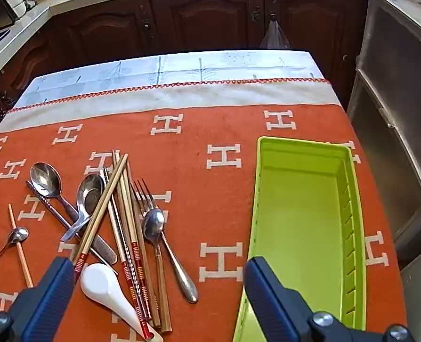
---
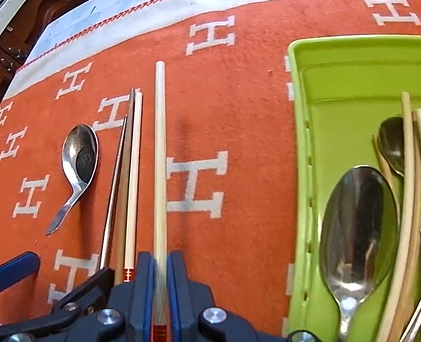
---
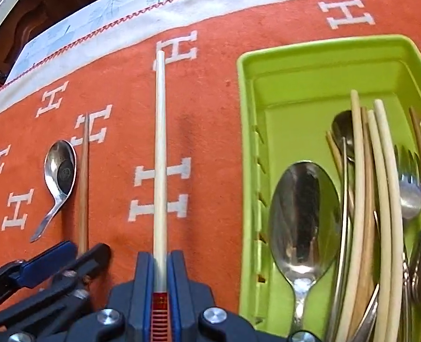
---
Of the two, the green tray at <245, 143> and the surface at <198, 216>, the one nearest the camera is the green tray at <245, 143>.
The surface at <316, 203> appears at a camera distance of 134 millimetres.
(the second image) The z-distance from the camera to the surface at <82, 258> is 189 millimetres.
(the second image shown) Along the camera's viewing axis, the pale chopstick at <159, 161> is 141 millimetres out.
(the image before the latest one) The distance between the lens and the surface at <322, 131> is 165 millimetres.
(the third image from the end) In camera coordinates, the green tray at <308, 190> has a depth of 346 millimetres.
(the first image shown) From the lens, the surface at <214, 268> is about 291 millimetres away.
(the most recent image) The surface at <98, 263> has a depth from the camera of 173 millimetres.
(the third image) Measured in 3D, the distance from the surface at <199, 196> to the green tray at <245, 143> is 63 millimetres.
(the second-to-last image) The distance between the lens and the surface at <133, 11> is 323 millimetres.
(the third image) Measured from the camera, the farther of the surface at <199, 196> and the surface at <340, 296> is the surface at <199, 196>.
